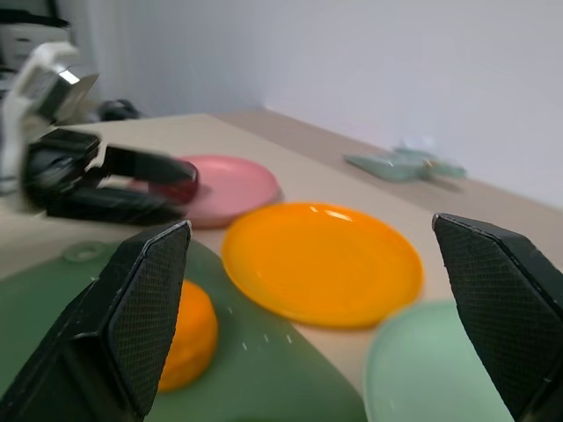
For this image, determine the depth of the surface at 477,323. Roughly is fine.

About 8 cm.

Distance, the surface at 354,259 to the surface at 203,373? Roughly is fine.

About 19 cm.

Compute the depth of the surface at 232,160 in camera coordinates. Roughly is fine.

About 54 cm.

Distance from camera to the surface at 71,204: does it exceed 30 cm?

No.

